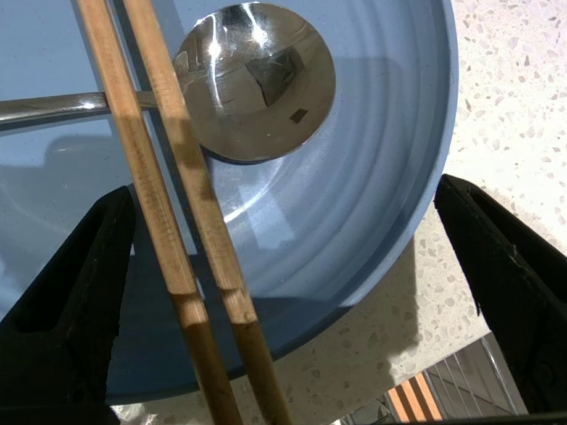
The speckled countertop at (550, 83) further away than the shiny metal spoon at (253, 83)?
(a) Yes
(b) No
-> a
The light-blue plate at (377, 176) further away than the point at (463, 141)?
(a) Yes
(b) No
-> b
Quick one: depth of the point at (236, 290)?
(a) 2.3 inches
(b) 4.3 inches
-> b
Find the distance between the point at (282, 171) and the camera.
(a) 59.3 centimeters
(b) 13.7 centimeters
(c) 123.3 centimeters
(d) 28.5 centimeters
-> b
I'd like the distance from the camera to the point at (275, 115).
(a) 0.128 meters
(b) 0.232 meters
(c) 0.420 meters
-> a
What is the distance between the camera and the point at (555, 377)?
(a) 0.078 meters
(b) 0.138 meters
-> a
